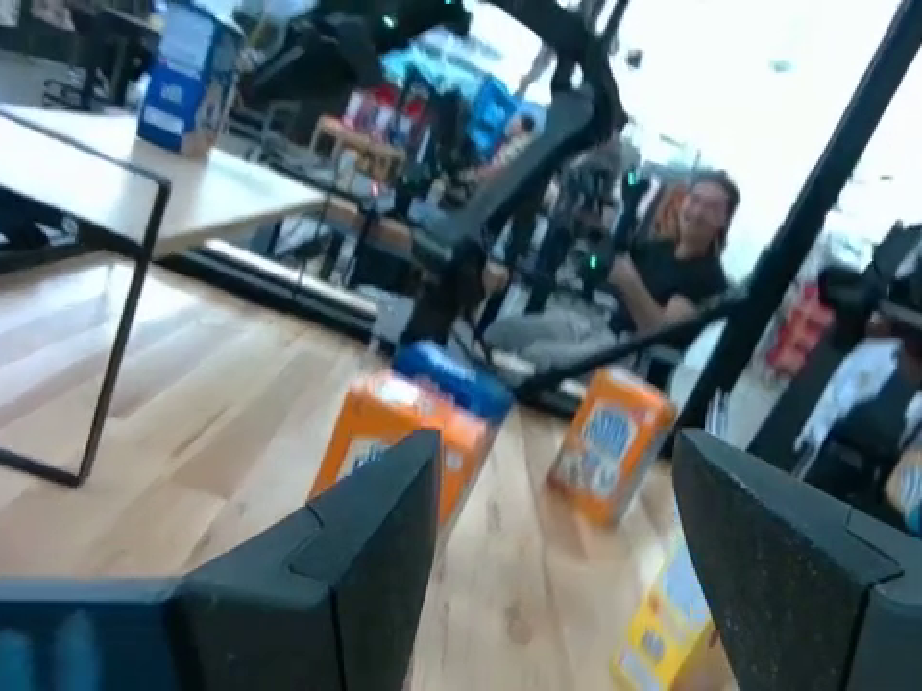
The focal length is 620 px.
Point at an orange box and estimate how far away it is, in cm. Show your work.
Pixel: (627, 413)
Edges: (576, 508), (643, 380)
Span in pixels = sqrt((643 - 576)^2 + (508 - 380)^2) = 144 px
True span: about 13.5 cm
Distance from the camera = focal length * true span / span in pixels = 620 * 13.5 / 144 = 58.1 cm
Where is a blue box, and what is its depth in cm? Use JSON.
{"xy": [191, 89], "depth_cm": 54.1}
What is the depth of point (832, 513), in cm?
7.3
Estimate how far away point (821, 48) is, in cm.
361.5
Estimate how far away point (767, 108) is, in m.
3.78
